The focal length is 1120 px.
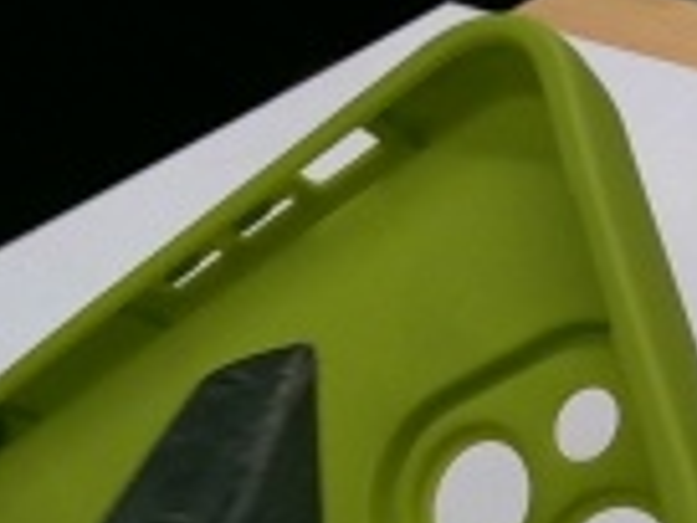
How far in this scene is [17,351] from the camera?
0.423m

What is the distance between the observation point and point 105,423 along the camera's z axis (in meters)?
0.162

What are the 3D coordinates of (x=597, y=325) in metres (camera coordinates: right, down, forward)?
(0.023, 0.006, 0.103)

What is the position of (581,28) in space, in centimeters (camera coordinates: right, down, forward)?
(12.5, -12.4, 59.5)

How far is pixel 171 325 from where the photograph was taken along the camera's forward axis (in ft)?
0.514

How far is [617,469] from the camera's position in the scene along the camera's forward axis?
9.7 centimetres

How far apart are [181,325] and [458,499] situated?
175mm

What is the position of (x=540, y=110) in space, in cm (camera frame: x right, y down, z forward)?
(2.0, -1.6, 11.6)

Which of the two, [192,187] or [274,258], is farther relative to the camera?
[192,187]

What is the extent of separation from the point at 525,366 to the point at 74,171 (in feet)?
4.030

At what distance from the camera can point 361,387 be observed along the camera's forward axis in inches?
4.90

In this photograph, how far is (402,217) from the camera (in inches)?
5.08

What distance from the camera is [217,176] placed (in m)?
0.501

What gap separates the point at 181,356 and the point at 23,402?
0.033 meters

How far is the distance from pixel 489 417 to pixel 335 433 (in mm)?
22

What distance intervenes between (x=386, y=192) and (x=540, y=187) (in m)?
0.024

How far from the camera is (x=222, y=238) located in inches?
5.77

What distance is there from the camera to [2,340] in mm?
431
